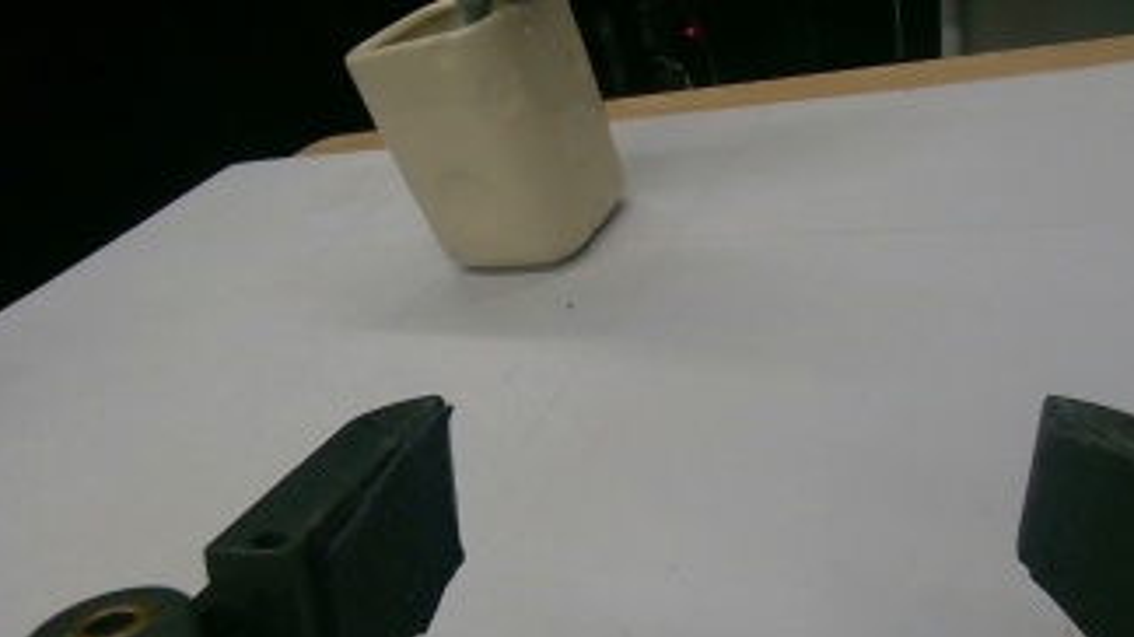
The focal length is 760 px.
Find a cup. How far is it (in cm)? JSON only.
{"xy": [495, 148], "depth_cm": 31.5}
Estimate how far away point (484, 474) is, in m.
0.260
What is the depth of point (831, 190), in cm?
34.4
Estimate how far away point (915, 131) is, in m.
0.368
